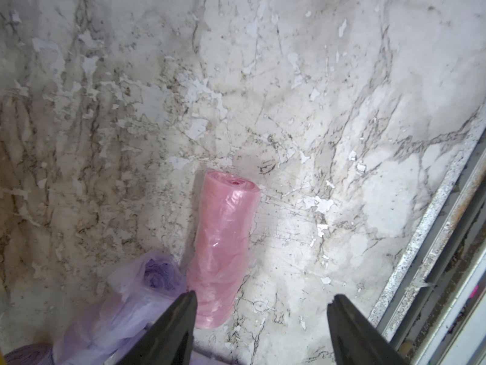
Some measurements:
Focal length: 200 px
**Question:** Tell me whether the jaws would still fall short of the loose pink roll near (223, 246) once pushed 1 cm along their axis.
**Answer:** Yes

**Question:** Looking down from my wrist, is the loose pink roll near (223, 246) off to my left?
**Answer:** Yes

